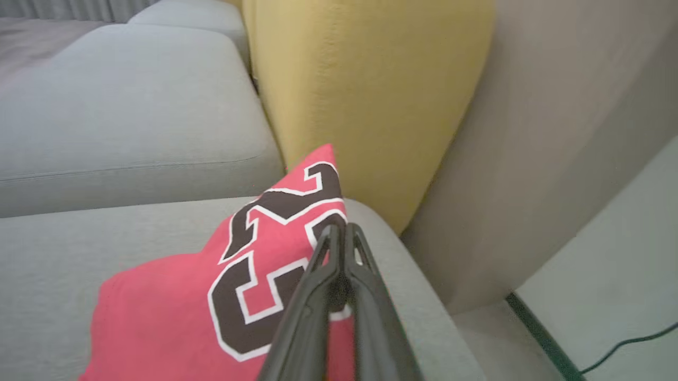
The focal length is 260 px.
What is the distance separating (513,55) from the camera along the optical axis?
388mm

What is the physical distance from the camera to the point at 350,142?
0.427m

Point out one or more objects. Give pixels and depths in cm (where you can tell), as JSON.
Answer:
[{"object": "yellow cushion", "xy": [371, 89], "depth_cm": 37.3}, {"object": "folded garment", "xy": [169, 302]}, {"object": "seat", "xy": [80, 238], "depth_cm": 25.6}]

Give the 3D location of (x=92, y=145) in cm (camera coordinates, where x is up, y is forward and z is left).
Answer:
(10.7, 40.4, 39.7)

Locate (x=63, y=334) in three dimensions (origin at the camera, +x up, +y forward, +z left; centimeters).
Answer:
(-9.2, 18.3, 20.5)

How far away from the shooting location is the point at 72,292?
0.208m

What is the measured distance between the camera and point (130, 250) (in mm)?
252

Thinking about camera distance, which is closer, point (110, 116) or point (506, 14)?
point (506, 14)

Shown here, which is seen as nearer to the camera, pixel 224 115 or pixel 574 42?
pixel 574 42

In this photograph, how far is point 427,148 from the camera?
48.0 centimetres

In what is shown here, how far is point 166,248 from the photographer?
26.0 cm

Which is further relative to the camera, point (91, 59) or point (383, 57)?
point (91, 59)

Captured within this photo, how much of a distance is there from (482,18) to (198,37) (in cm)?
103.2

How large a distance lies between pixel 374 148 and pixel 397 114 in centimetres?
6.7

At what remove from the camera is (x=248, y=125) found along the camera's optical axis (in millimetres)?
542

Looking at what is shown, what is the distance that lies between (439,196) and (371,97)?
1.003ft

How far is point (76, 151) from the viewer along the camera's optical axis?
39.2cm

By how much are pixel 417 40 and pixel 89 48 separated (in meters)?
0.922
